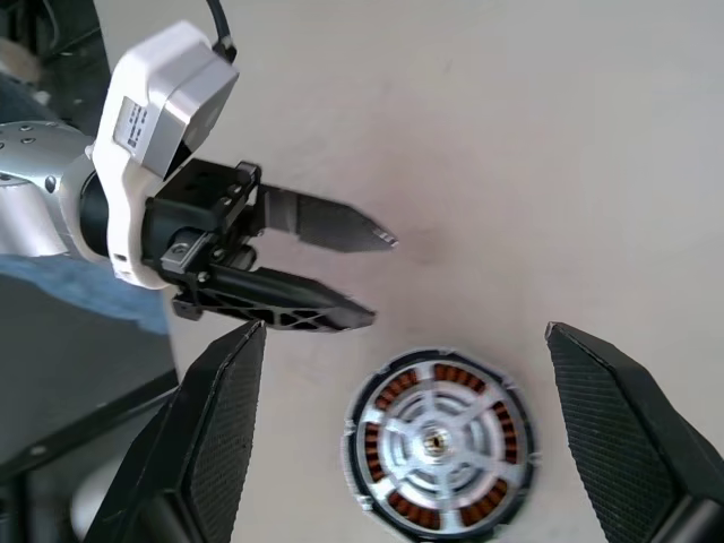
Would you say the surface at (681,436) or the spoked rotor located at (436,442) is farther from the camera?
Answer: spoked rotor located at (436,442)
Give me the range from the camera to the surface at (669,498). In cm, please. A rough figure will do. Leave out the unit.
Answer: 6
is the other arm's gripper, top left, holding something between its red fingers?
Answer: Its fingers are black, and they're empty
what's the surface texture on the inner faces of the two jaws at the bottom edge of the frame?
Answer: Fine grid-like, ridged texture
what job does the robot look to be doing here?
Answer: Probably picking up or handling a round motor part
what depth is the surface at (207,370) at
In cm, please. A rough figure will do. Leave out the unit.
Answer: 8
